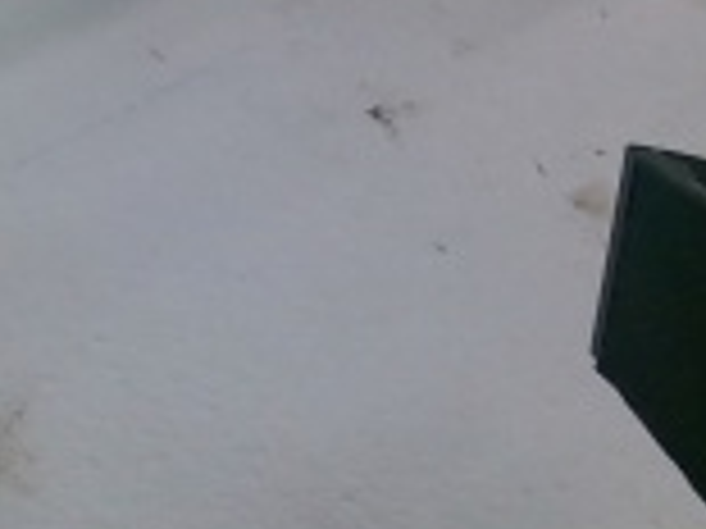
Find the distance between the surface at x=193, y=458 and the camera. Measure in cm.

17.1 centimetres

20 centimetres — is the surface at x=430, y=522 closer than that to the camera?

Yes

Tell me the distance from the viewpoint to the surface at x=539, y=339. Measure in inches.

8.1 inches

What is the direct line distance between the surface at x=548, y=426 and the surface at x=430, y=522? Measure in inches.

1.3 inches

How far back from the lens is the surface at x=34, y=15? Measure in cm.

25.1 centimetres

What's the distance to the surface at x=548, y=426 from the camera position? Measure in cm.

19.1 centimetres

